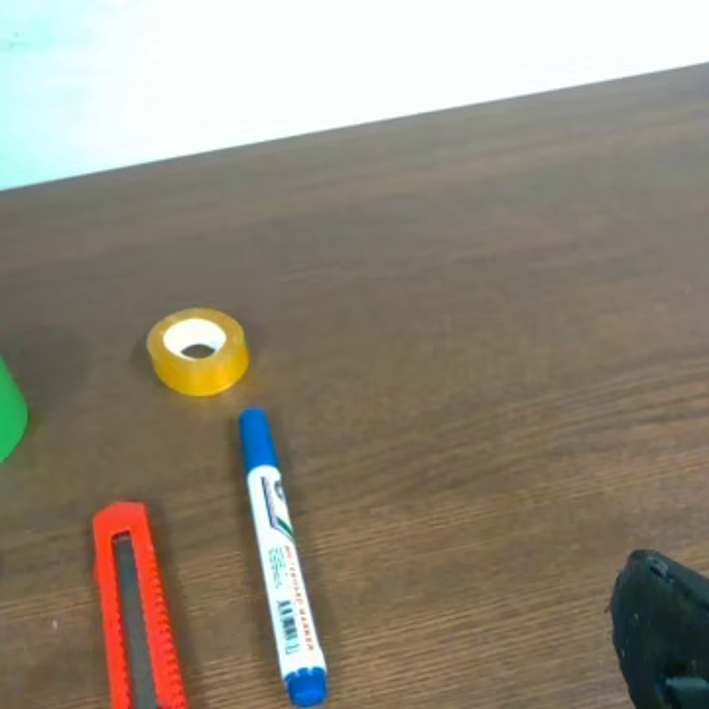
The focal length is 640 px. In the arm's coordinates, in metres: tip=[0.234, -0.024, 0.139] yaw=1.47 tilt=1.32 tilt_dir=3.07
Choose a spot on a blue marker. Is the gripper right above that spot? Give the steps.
Blue marker: pixel (300, 656)
Spot straight below the gripper: below the image
Error right in the image ≈ -0.016 m
Error up in the image ≈ 0.048 m
Image right, in the arm's axes = (cos(yaw), sin(yaw)) = (cos(1.47), sin(1.47)) = (0.101, 0.995)
Image up, in the arm's axes = (-sin(yaw), cos(yaw)) = (-0.995, 0.101)
Move = error right × image right + error up × image up = -0.016 × (0.101, 0.995) + 0.048 × (-0.995, 0.101) = (-0.049, -0.011) m
Goal = tip + move = (0.234, -0.024) + (-0.049, -0.011) = (0.185, -0.035) m
Length of the move = √((-0.049)² + (-0.011)²) = 0.050 m
Lined up (within 0.02 m)? 0.050 ≥ 0.02, so no
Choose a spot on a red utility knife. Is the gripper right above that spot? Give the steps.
Red utility knife: pixel (142, 666)
Spot straight below the gripper: below the image
Error right in the image ≈ -0.074 m
Error up in the image ≈ 0.051 m
Image right, in the arm's axes = (cos(yaw), sin(yaw)) = (cos(1.47), sin(1.47)) = (0.101, 0.995)
Image up, in the arm's axes = (-sin(yaw), cos(yaw)) = (-0.995, 0.101)
Move = error right × image right + error up × image up = -0.074 × (0.101, 0.995) + 0.051 × (-0.995, 0.101) = (-0.058, -0.068) m
Goal = tip + move = (0.234, -0.024) + (-0.058, -0.068) = (0.176, -0.092) m
Length of the move = √((-0.058)² + (-0.068)²) = 0.089 m
Lined up (within 0.02 m)? 0.089 ≥ 0.02, so no
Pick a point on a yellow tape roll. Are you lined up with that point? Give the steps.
Yellow tape roll: pixel (195, 343)
Spot straight below the gripper: below the image
Error right in the image ≈ -0.081 m
Error up in the image ≈ 0.235 m
Image right, in the arm's axes = (cos(yaw), sin(yaw)) = (cos(1.47), sin(1.47)) = (0.101, 0.995)
Image up, in the arm's axes = (-sin(yaw), cos(yaw)) = (-0.995, 0.101)
Move = error right × image right + error up × image up = -0.081 × (0.101, 0.995) + 0.235 × (-0.995, 0.101) = (-0.242, -0.057) m
Goal = tip + move = (0.234, -0.024) + (-0.242, -0.057) = (-0.008, -0.081) m
Length of the move = √((-0.242)² + (-0.057)²) = 0.249 m
Lined up (within 0.02 m)? 0.249 ≥ 0.02, so no
